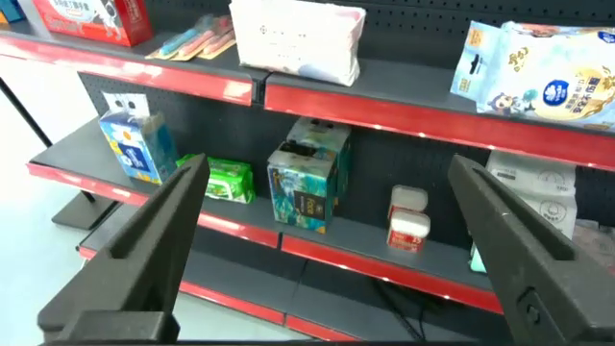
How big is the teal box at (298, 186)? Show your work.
Real size: about 14.3 cm
Edge pixels: (269, 182), (335, 191)
Size in pixels = sqrt((335 - 269)^2 + (191 - 182)^2) = 67 px
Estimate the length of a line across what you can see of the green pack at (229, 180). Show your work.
Real size: about 9.4 cm
Edge pixels: (227, 199), (233, 161)
Size in pixels = sqrt((233 - 227)^2 + (199 - 161)^2) = 38 px
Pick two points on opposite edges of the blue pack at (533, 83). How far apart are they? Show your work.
Real size: about 11.1 cm
Edge pixels: (532, 118), (537, 25)
Size in pixels = sqrt((537 - 532)^2 + (118 - 25)^2) = 93 px
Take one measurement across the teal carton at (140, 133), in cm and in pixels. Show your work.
Real size: about 15.1 cm
Edge pixels: (111, 148), (164, 122)
Size in pixels = sqrt((164 - 111)^2 + (148 - 122)^2) = 59 px
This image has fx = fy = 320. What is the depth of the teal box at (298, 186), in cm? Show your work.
Depth = focal length * real size / size in pixels = 320 * 14.3 / 67 = 68.3 cm
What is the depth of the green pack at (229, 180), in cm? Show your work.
Depth = focal length * real size / size in pixels = 320 * 9.4 / 38 = 79.2 cm
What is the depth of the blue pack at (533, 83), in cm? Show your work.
Depth = focal length * real size / size in pixels = 320 * 11.1 / 93 = 38.2 cm
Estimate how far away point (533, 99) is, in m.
0.394
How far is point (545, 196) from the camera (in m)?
0.670
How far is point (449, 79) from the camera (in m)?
0.507
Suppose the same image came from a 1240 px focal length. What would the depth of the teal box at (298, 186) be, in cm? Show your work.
Depth = focal length * real size / size in pixels = 1240 * 14.3 / 67 = 264.7 cm
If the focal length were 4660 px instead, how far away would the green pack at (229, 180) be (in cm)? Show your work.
Depth = focal length * real size / size in pixels = 4660 * 9.4 / 38 = 1152.7 cm
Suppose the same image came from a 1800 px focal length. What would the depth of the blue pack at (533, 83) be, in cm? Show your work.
Depth = focal length * real size / size in pixels = 1800 * 11.1 / 93 = 214.8 cm
